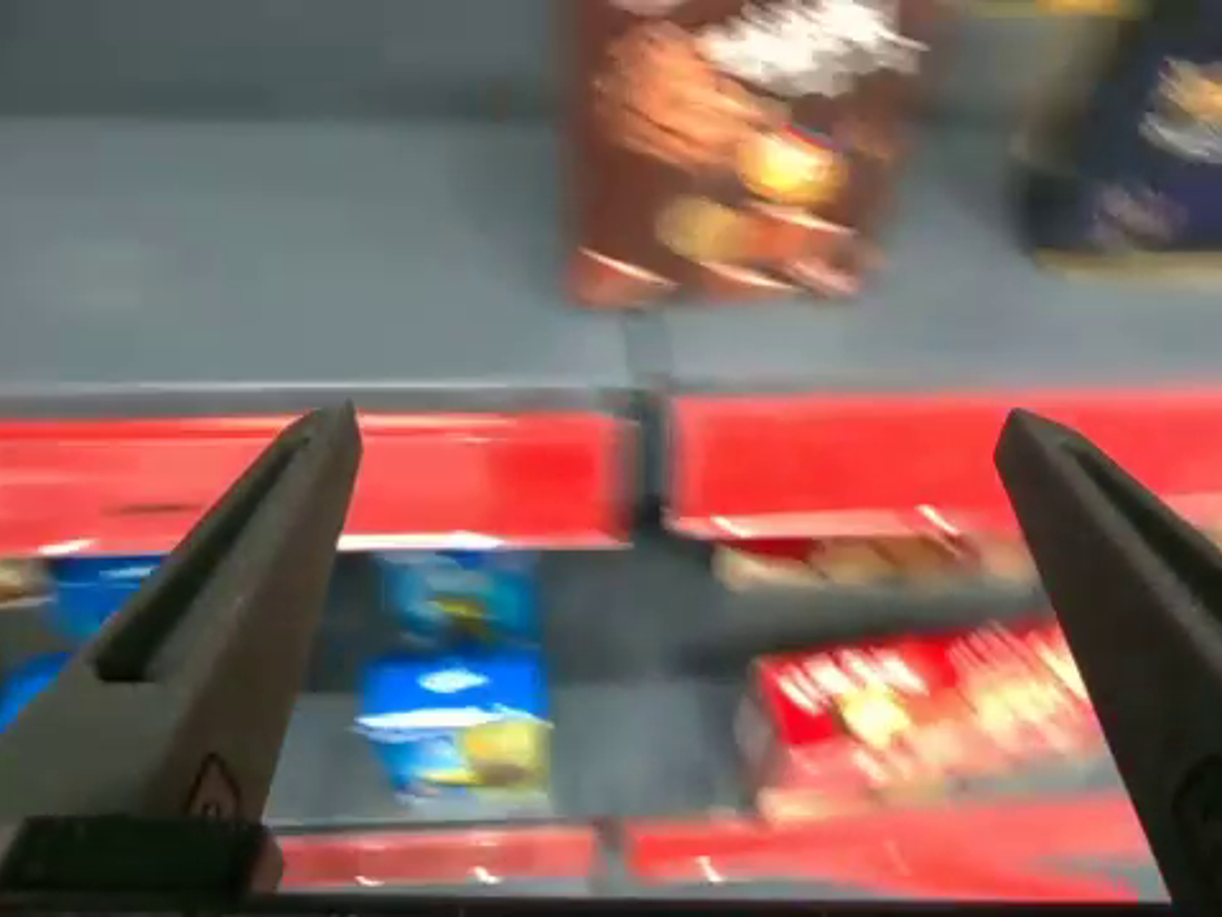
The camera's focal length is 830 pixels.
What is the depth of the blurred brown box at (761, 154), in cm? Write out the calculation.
Real span ~ 9.5 cm
Opposite edges: (568, 154), (899, 154)
Span in pixels = 899 - 568 = 331 px
Depth = focal length * real span / span in pixels = 830 * 9.5 / 331 = 23.8 cm
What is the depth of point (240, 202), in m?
0.289
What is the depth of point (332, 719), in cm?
60.6
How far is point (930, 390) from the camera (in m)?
0.249
